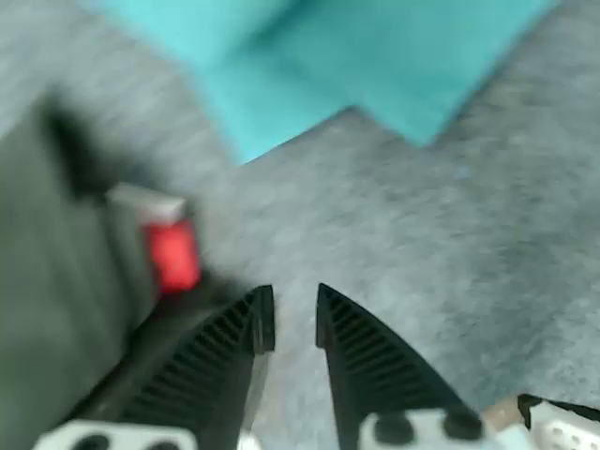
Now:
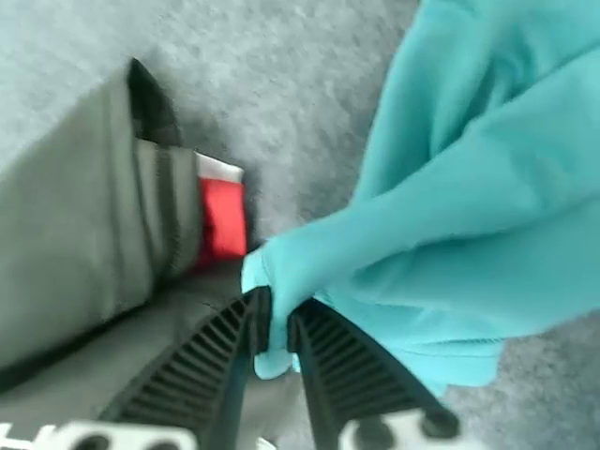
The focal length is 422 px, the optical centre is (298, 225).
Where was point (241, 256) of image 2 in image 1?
[196, 286]
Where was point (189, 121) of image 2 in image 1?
[113, 159]
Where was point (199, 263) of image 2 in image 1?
[160, 304]
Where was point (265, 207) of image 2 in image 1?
[209, 235]
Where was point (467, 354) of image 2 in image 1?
hidden
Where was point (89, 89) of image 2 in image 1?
out of view
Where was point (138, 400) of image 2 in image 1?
on the gripper
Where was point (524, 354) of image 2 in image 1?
[436, 324]
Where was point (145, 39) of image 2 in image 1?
[43, 73]
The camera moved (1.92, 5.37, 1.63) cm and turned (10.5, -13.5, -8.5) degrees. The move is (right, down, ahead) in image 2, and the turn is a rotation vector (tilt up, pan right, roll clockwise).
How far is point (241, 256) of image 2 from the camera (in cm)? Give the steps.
Match in image 1: (196, 286)
Lens distortion: small
With the camera's turn undone = (196, 286) rotated by (-10.5, 13.5, 8.5) degrees = (282, 356)
Shift in y = 356 - 256 = 100 px
Pixels from centre = 356 - 225 = 131 px
Depth = (focal length · move down - pixels from centre · move ahead) / shift = (422 · 5.37 - 131 · 1.63) / 100 = (2266.14 - 213.53) / 100 = 2052.61 / 100 = 20.5 cm
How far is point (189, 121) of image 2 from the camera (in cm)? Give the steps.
Match in image 1: (113, 159)
Lens distortion: small
With the camera's turn undone = (113, 159) rotated by (-10.5, 13.5, 8.5) degrees = (229, 221)
Shift in y = 221 - 121 = 100 px
Pixels from centre = 221 - 225 = -4 px
Depth = (focal length · move down - pixels from centre · move ahead) / shift = (422 · 5.37 - (-4) · 1.63) / 100 = (2266.14 - (-6.52)) / 100 = 2272.66 / 100 = 22.7 cm
